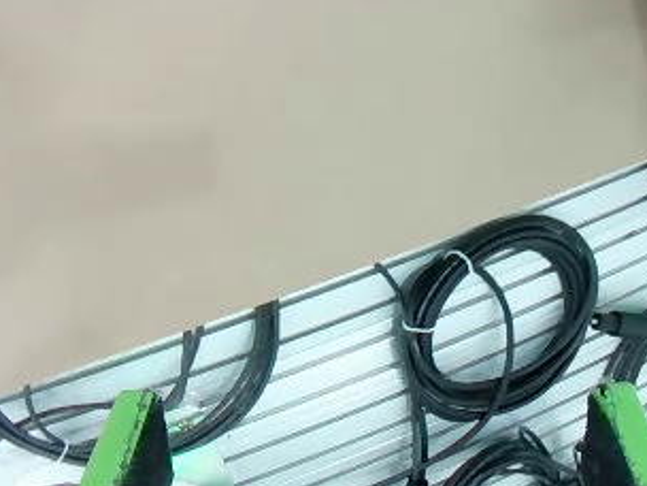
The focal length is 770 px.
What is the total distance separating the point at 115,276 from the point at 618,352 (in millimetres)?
503

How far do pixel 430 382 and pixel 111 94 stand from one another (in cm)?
37.9

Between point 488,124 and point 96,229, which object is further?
point 488,124

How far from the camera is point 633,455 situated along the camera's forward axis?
111 mm

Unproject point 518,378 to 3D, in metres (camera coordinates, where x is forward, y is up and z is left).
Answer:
(0.637, -0.117, -0.166)

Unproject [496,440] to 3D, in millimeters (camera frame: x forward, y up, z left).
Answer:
(674, -181, -157)

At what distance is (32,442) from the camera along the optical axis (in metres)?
0.51

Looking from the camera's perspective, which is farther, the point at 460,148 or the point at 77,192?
the point at 460,148

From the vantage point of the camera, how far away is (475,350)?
24.40 inches

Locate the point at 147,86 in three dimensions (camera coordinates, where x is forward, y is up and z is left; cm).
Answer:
(32.2, 6.7, 7.7)

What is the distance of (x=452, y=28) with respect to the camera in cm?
35.5

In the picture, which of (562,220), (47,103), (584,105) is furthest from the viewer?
(562,220)

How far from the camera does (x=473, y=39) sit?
36.0 cm

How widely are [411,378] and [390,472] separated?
4.19 inches

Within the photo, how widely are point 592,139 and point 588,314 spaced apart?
0.876 feet

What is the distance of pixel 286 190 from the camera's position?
1.187 feet

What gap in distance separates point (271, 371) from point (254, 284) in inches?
7.70

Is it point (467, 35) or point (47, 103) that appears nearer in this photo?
point (47, 103)

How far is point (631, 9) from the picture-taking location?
38.0 centimetres

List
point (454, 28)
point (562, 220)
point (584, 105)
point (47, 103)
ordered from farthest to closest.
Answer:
point (562, 220) → point (584, 105) → point (454, 28) → point (47, 103)

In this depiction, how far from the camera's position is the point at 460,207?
396 mm

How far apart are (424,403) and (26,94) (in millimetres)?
418

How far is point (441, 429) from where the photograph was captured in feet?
2.10
